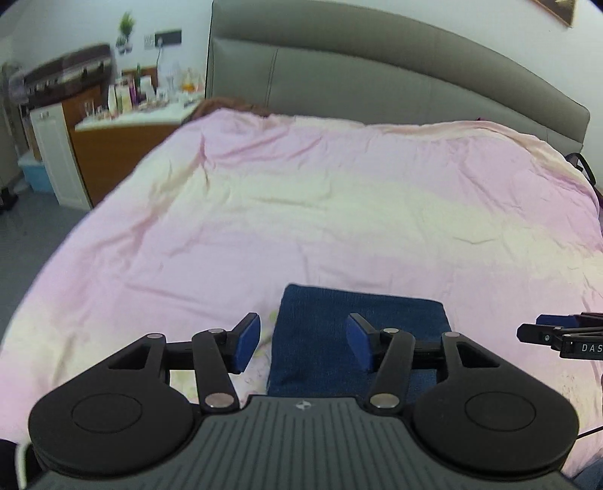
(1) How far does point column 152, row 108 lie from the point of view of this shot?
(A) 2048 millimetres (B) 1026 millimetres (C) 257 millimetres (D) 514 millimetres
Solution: B
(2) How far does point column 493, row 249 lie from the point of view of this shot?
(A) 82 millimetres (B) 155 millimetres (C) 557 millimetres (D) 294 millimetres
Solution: C
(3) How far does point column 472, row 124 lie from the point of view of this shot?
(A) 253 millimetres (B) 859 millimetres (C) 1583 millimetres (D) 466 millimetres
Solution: B
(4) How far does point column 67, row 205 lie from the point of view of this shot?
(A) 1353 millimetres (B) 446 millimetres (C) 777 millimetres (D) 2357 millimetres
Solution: A
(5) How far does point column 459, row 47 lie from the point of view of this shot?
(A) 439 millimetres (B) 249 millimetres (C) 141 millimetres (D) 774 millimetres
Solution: D
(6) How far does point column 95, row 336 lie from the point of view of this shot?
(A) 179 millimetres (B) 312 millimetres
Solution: B
